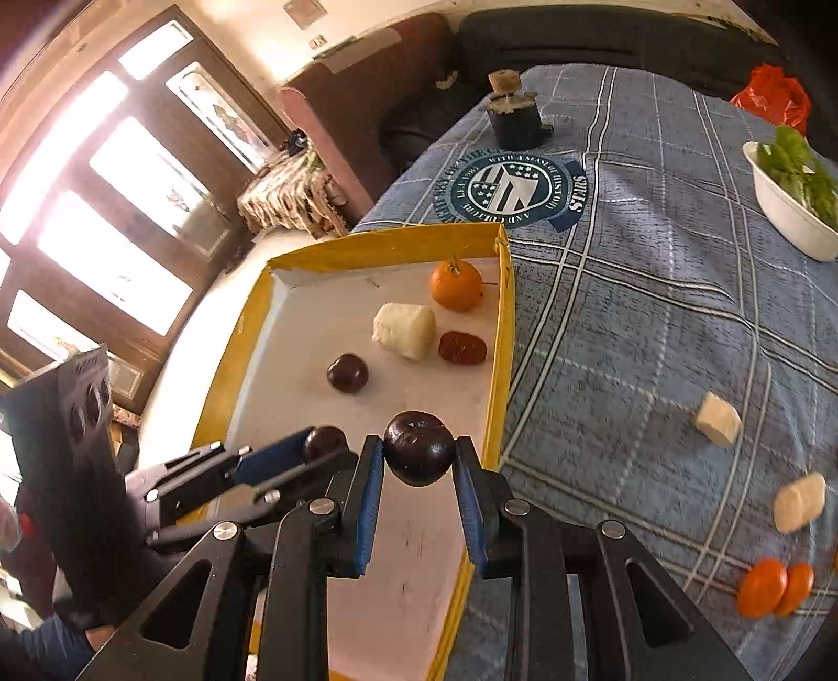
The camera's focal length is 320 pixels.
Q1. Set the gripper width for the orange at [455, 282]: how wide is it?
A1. 3.7cm

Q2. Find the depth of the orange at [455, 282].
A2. 20.7cm

